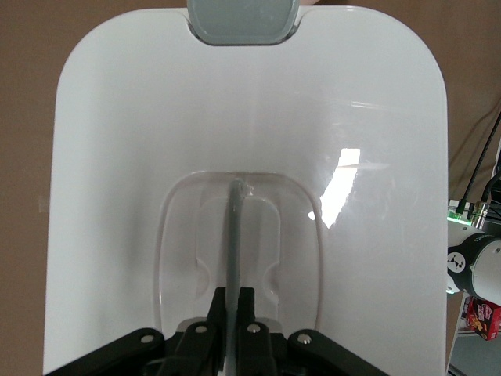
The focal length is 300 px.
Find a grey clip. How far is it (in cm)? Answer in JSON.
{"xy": [221, 23], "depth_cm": 17.3}
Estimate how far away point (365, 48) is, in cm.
17.9
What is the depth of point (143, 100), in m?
0.19
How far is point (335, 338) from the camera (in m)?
0.19
